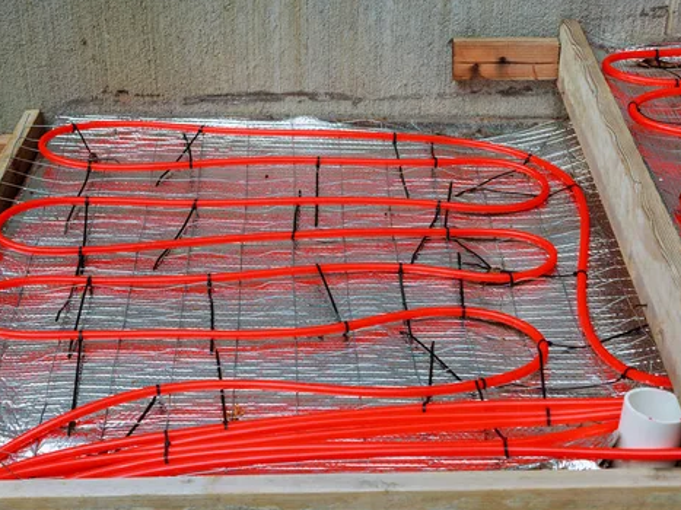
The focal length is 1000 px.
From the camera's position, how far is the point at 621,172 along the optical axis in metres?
2.99

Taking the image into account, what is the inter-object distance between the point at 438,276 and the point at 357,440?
732mm

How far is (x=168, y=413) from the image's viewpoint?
2.58 meters

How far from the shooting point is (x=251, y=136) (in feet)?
12.4

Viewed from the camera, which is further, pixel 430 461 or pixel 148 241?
pixel 148 241

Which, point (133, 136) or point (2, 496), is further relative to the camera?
point (133, 136)

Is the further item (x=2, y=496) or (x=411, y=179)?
(x=411, y=179)

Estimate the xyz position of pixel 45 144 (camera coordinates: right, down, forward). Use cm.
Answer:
(-108, -40, 365)

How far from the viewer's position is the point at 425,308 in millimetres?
2880

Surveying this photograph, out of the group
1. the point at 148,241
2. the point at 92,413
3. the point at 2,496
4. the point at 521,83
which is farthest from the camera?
the point at 521,83

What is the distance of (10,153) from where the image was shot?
358 centimetres

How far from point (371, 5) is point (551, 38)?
0.69 metres

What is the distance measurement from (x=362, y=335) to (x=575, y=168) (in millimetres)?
1177

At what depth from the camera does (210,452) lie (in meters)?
2.34

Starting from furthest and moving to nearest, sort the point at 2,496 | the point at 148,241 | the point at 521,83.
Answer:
1. the point at 521,83
2. the point at 148,241
3. the point at 2,496

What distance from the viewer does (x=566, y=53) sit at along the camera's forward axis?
12.0 feet

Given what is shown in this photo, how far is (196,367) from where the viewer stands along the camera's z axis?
2726 mm

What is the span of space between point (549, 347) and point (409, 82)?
143 cm

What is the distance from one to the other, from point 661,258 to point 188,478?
1.33m

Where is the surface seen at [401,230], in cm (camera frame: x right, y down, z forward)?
(19, -8, 318)

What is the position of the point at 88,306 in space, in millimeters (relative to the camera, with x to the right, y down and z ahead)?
(-746, 153, 2952)

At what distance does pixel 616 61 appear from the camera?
3.74 metres

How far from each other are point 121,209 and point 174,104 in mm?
655
